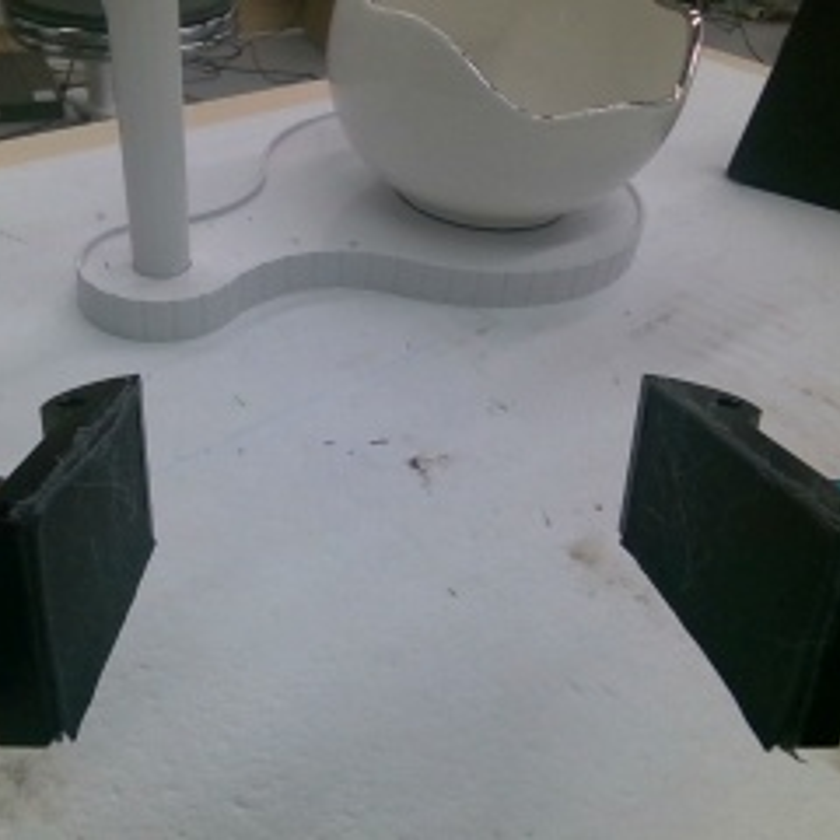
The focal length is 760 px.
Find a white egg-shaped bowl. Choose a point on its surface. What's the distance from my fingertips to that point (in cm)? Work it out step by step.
Where the fingertips would meet: pixel (387, 470), depth ≈ 11.4 cm
White egg-shaped bowl: pixel (453, 131), depth ≈ 25.7 cm
Forward = object depth - fingertip depth = 25.7 - 11.4 = 14.3 cm
Right of the fingertips ≈ 3.5 cm
Down from the fingertips ≈ -10.5 cm
Distance = sqrt(forward^2 + right^2 + down^2) = sqrt(14.3^2 + 3.5^2 + (-10.5)^2) = 18.1 cm
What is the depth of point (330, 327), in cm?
26.9
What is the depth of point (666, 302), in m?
0.299
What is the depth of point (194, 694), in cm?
16.3
